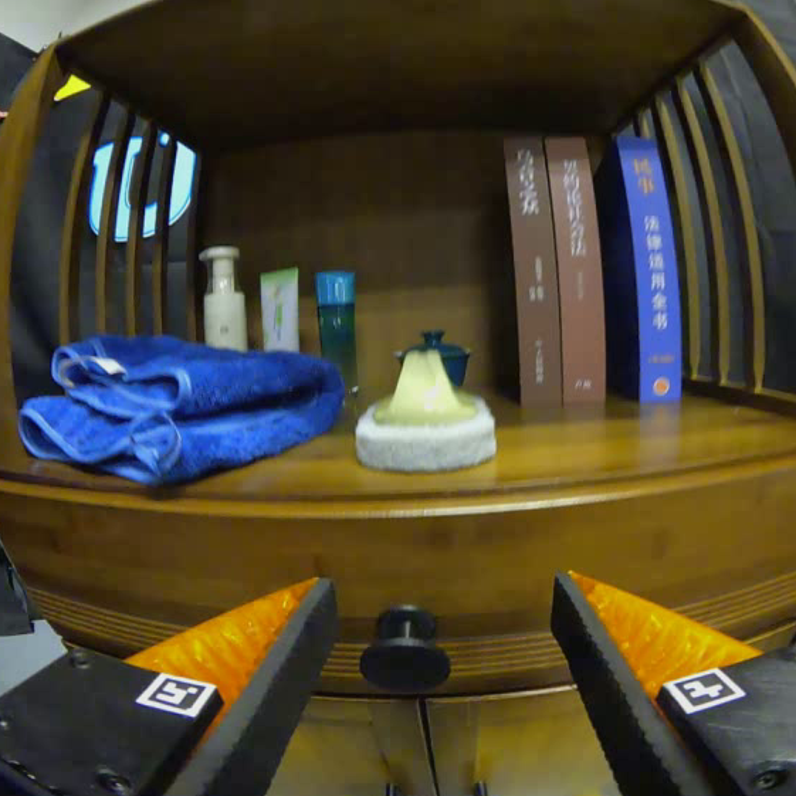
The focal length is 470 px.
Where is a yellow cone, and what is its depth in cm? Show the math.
Pixel: (424, 424)
Edge pixels: (366, 410), (488, 410)
Apparent size = 488 - 366 = 122 px
True size ~ 6.4 cm
Depth = focal length * true size / apparent size = 470 * 6.4 / 122 = 24.7 cm
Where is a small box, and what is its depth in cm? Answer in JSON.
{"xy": [280, 307], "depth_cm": 42.4}
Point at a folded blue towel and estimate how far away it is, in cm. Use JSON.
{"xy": [173, 407], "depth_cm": 20.8}
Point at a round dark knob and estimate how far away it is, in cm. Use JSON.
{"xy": [405, 649], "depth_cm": 15.1}
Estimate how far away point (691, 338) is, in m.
0.389
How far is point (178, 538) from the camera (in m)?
0.178
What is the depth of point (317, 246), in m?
0.503
